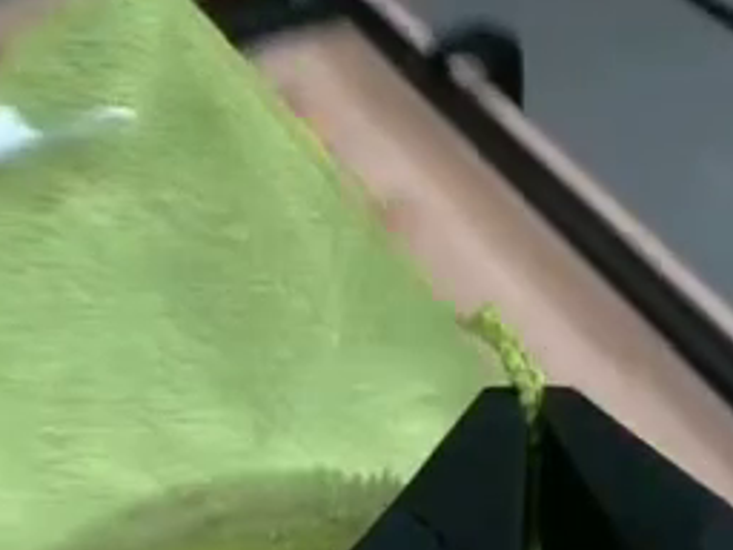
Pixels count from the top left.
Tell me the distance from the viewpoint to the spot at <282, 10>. The distance between the lens and the spot at <282, 10> is 70.0 centimetres.
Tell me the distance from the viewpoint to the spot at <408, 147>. The distance between the lens and the spot at <408, 147> is 59.9 centimetres.
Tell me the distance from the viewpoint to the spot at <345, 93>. The distance between the lens and the spot at <345, 93> is 64.5 centimetres.
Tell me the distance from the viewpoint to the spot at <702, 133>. The distance between the lens and the spot at <702, 133> is 196.2 centimetres.
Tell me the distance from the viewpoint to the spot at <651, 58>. The distance between the lens and the spot at <651, 58> is 215.7 centimetres.
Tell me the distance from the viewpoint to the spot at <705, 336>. The distance between the lens and the spot at <705, 336> is 46.4 centimetres.
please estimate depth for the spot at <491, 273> Looking through the camera, the spot at <491, 273> is about 51.9 centimetres away.
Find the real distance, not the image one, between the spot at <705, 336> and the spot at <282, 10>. The real-world distance between the spot at <705, 336> and the spot at <282, 10> is approximately 40.4 centimetres.
